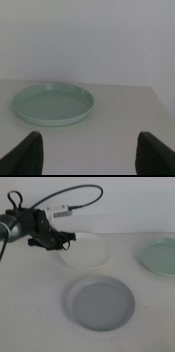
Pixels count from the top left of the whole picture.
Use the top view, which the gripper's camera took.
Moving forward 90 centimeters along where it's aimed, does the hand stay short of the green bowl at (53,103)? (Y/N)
N
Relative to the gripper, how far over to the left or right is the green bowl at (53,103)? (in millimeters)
left: 70 millimeters
